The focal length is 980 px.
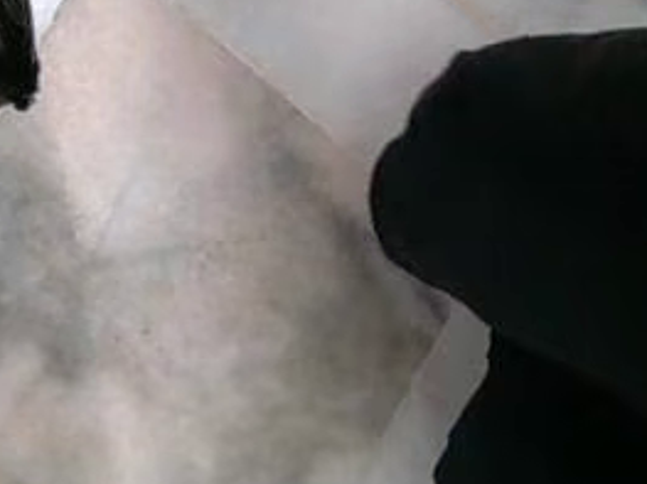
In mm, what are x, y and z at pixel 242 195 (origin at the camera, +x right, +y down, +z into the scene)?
(-51, -29, 600)

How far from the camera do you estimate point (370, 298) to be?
617 mm

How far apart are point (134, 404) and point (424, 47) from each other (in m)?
0.286

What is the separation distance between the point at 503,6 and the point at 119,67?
0.244 m

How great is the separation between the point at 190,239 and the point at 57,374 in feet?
0.375

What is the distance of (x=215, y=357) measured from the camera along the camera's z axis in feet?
1.995

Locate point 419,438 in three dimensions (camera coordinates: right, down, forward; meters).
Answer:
(0.061, 0.126, 0.629)

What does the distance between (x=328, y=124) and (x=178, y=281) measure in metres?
0.134

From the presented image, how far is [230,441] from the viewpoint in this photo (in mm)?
615

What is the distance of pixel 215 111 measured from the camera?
1.949ft

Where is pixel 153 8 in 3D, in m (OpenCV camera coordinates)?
(-0.104, -0.143, 0.585)

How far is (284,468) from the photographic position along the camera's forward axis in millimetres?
621

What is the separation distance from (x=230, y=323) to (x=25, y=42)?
20.38 inches

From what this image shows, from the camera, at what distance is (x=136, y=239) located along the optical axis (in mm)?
595

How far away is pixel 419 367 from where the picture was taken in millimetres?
625

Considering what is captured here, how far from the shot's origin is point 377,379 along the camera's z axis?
0.622m

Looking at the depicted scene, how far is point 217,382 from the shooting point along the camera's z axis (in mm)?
610
